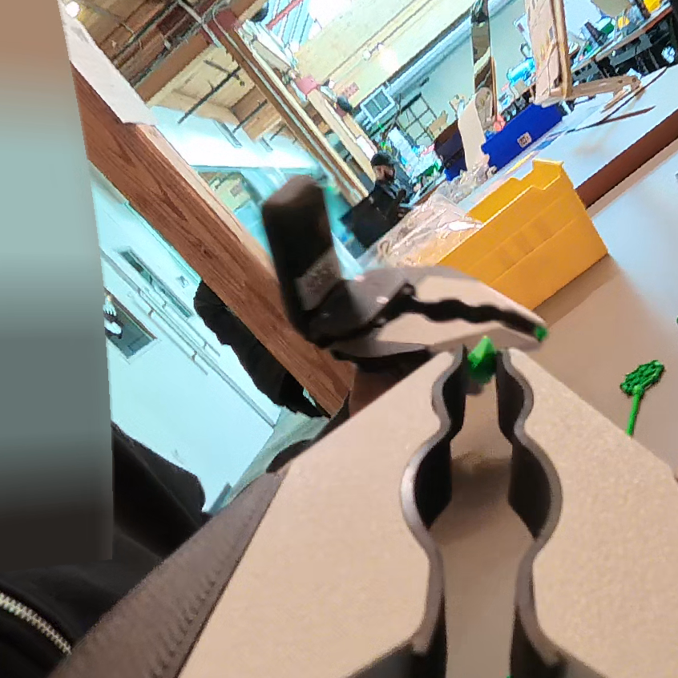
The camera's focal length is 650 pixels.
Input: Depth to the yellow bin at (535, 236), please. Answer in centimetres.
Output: 62 centimetres
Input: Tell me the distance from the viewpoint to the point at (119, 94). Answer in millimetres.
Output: 2180 millimetres
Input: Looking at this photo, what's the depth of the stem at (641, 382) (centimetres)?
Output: 36 centimetres
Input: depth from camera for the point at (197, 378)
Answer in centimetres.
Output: 535 centimetres
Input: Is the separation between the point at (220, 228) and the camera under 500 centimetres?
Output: yes
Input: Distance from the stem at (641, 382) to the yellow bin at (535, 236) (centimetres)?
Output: 29 centimetres
